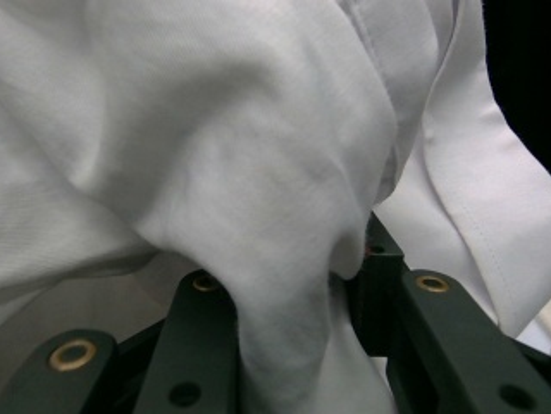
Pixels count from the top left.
Operator: Tell me the distance from the viewpoint to the spot at x=174, y=107. Give it in inches.
Robot: Approximately 2.6 in.
Operator: Report the point-to-point distance between the spot at x=174, y=107 and the spot at x=252, y=94. Give it in inches.
Robot: Approximately 0.6 in.
Operator: Can you tell how far the spot at x=236, y=218 is from the camera (inches)?
Robot: Approximately 2.5 in.
Operator: Report the depth value at the spot at x=286, y=356. Give it in inches.
Robot: Approximately 2.6 in.
Operator: What's the distance from my viewpoint to the spot at x=362, y=292 (inches)?
Robot: Approximately 3.1 in.
Operator: Could you estimate how far the spot at x=78, y=354 is from the camera (inches)?
Robot: Approximately 2.4 in.
